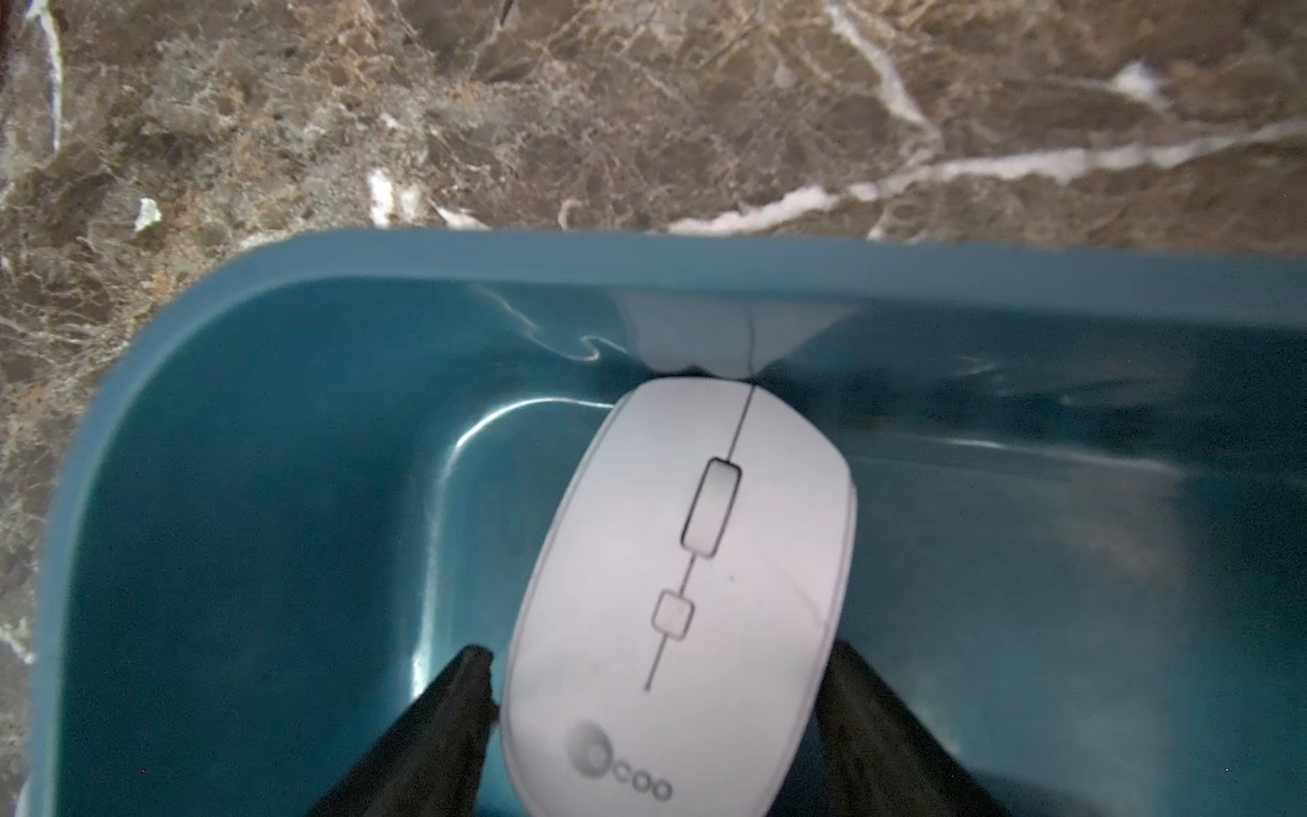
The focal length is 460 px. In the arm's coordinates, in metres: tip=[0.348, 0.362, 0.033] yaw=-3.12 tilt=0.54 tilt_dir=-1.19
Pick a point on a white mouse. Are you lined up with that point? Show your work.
White mouse: at (679, 587)
Spot straight below the gripper: (651, 671)
Offset right in the picture ≈ 0.008 m
Offset up in the picture ≈ 0.022 m
Picture right, in the arm's axes = (cos(yaw), sin(yaw)) = (cos(-3.12), sin(-3.12)) = (-1.000, -0.022)
Picture up, in the arm's axes = (-sin(yaw), cos(yaw)) = (0.022, -1.000)
Move = offset right × picture right + offset up × picture up = 0.008 × (-1.000, -0.022) + 0.022 × (0.022, -1.000) = (-0.008, -0.022) m
Target = tip + move = (0.348, 0.362) + (-0.008, -0.022) = (0.340, 0.340) m
Length of the move = √((-0.008)² + (-0.022)²) = 0.023 m
Lined up (within 0.02 m)? 0.023 ≥ 0.02, so no
